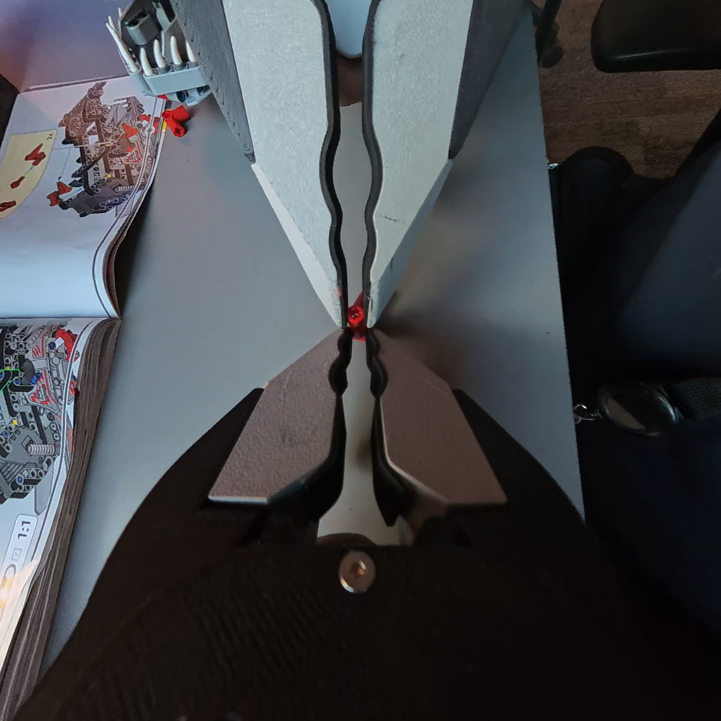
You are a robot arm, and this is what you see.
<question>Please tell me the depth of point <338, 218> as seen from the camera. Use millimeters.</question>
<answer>102 millimeters</answer>
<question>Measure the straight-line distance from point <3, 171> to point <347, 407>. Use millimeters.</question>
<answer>297 millimeters</answer>
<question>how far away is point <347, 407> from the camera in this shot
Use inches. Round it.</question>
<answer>6 inches</answer>
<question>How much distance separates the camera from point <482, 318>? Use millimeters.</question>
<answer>150 millimeters</answer>
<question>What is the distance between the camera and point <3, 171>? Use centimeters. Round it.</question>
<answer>21 centimeters</answer>
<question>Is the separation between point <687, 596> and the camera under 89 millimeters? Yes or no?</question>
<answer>no</answer>
